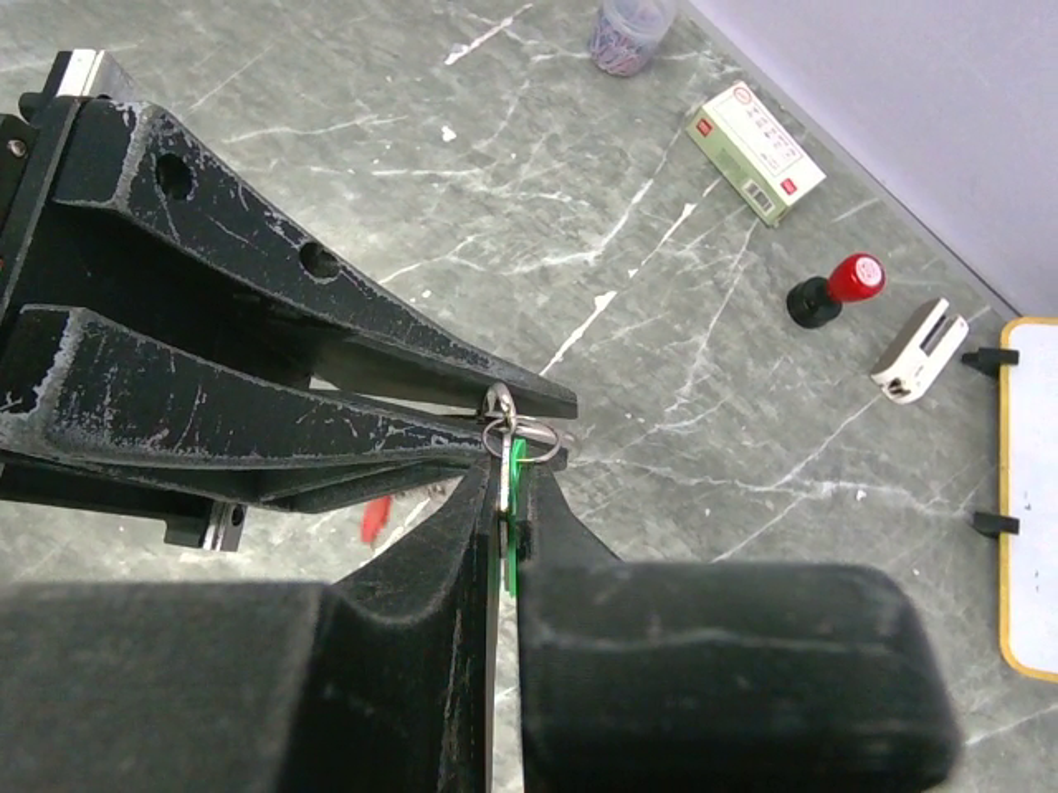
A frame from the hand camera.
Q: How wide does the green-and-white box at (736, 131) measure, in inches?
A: 2.4 inches
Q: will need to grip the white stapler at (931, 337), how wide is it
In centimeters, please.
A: 4.4 centimeters
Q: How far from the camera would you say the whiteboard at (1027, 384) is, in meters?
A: 0.551 meters
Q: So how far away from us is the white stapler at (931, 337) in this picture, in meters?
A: 0.550 meters
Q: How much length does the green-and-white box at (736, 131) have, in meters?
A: 0.110 meters
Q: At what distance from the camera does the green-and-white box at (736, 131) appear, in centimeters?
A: 53.7 centimeters
